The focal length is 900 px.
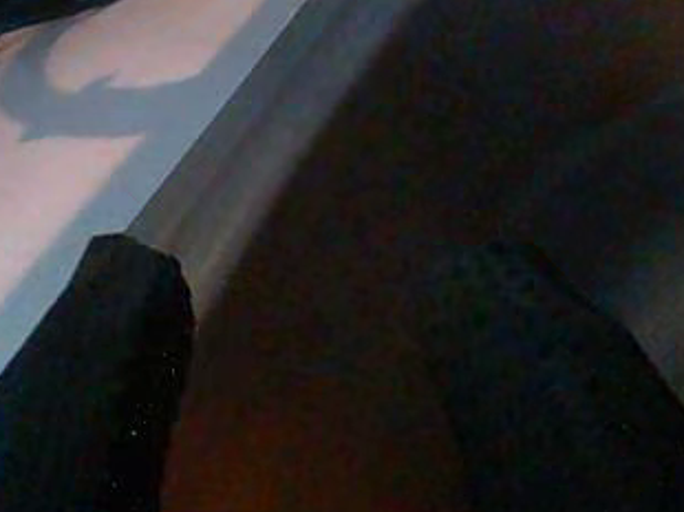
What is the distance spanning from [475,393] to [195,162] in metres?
0.156

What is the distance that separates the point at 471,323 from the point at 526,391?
1.4cm

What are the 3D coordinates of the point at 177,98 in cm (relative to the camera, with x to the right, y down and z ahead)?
(-5.5, -5.2, 28.4)

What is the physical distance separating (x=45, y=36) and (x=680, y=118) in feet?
1.003

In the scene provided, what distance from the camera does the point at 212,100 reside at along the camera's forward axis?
26.7 centimetres

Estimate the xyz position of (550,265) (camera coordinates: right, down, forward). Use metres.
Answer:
(0.022, 0.001, 0.098)

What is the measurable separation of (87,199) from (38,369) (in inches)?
7.37

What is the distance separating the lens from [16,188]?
28.8 cm

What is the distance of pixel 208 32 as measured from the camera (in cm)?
32.2

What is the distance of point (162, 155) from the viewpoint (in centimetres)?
25.2

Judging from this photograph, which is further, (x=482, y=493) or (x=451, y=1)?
(x=451, y=1)

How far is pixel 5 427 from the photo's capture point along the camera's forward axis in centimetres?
6.8

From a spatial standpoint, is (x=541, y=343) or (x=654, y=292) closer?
(x=541, y=343)

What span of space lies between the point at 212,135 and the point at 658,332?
184 millimetres

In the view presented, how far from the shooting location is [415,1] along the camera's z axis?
0.265 m

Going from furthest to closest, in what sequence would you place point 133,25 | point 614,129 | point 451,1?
1. point 133,25
2. point 614,129
3. point 451,1

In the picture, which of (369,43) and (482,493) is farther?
(369,43)

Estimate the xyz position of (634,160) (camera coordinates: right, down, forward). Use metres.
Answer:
(0.102, -0.034, 0.318)

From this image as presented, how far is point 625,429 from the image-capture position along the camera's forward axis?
0.236 ft

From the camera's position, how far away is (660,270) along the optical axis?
333 mm

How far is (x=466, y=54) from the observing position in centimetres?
27.2

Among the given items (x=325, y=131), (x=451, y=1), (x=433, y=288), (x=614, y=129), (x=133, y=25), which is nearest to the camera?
(x=433, y=288)

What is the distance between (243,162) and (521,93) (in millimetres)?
110
